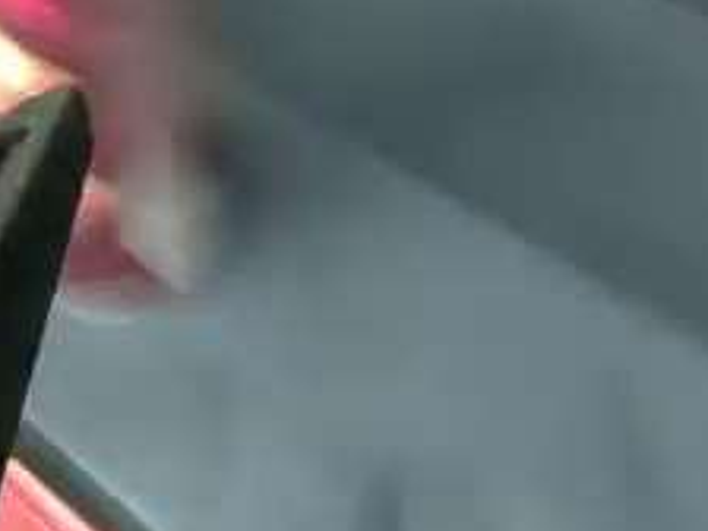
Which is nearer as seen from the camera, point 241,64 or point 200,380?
point 200,380

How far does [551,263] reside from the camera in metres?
0.331

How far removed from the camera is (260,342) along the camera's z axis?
31.4 cm

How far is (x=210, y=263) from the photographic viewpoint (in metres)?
0.334

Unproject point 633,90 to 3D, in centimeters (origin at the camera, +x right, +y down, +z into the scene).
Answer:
(10.6, -6.7, 38.1)

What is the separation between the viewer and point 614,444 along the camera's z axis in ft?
0.951

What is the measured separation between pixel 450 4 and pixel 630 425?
19.6 centimetres

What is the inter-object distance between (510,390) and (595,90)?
0.138m

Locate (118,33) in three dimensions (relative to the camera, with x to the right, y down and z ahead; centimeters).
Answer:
(-5.8, -5.8, 25.4)

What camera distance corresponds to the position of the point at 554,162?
35.9cm

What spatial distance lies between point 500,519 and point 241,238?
0.404 ft

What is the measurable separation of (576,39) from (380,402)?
17.9 centimetres

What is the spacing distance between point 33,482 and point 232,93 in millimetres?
156

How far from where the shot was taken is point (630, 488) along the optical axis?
0.282 m

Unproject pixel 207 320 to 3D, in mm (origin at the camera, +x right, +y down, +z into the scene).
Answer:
(-44, 16, 320)

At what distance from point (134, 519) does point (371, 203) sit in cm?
12.5

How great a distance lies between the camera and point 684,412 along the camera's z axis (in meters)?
0.296

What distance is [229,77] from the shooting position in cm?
38.7

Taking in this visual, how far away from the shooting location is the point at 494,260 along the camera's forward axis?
13.06 inches
